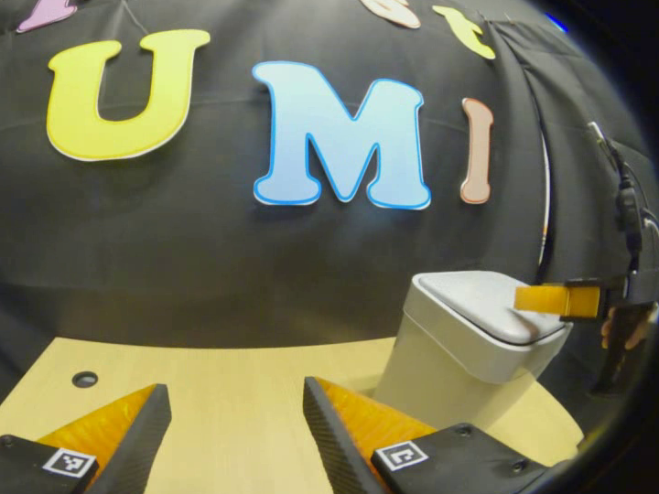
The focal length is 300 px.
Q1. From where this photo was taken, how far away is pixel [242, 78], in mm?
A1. 469

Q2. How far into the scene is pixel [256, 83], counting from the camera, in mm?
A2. 481

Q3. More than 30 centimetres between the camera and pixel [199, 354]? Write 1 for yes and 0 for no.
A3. 1

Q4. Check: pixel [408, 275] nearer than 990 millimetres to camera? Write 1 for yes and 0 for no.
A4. 1

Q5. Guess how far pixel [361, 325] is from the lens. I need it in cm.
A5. 65.9

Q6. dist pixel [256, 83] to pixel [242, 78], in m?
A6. 0.032

